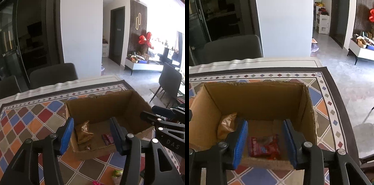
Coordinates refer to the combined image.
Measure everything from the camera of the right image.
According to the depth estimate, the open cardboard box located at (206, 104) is 237mm from the camera.
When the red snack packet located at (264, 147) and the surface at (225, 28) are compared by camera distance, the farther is the surface at (225, 28).
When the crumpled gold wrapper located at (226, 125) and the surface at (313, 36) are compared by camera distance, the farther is the surface at (313, 36).
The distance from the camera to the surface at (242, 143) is 87mm.
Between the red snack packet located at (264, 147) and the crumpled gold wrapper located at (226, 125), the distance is 110mm.
